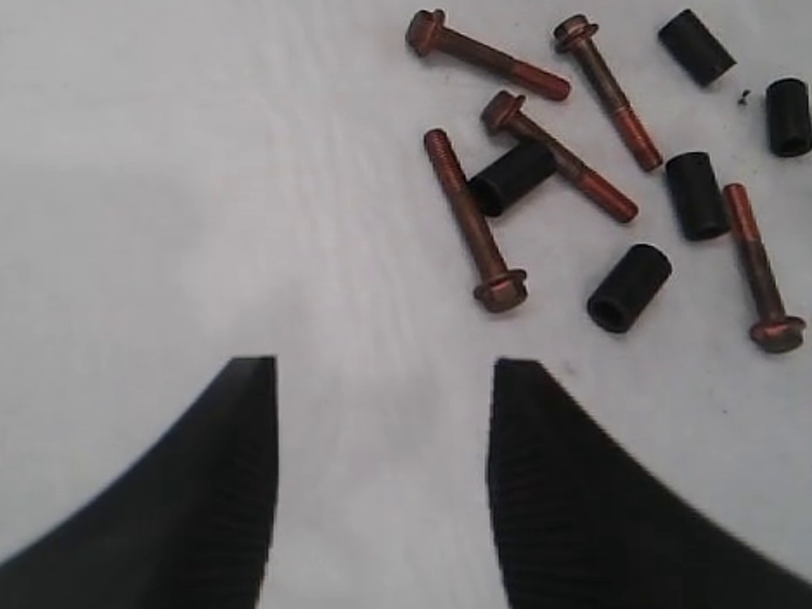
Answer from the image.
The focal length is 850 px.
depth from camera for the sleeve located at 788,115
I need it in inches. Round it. roughly 16 in
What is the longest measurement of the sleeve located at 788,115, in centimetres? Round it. roughly 4 cm
